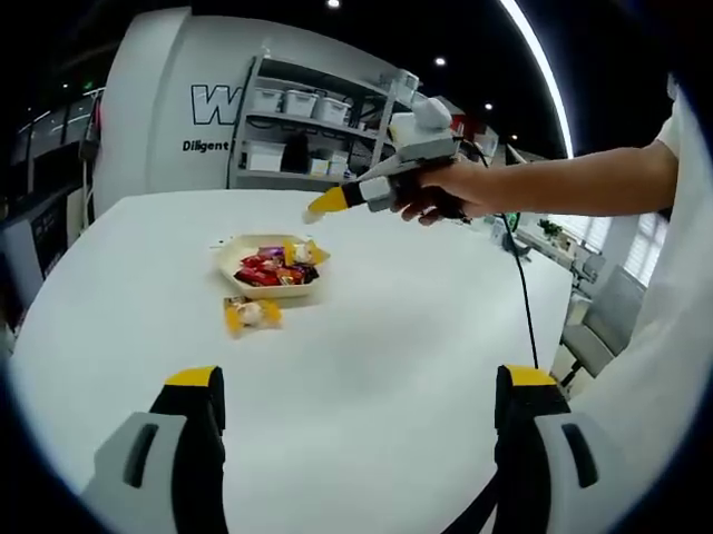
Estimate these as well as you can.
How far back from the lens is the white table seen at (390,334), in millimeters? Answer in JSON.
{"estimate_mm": 339}

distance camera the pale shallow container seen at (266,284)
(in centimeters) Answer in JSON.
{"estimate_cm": 34.7}

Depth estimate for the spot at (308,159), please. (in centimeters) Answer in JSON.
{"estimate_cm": 241.4}

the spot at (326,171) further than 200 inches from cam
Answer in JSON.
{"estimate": false}

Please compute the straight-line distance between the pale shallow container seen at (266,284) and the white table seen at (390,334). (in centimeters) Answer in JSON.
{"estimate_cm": 20.4}

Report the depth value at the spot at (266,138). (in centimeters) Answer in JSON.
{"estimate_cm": 221.8}

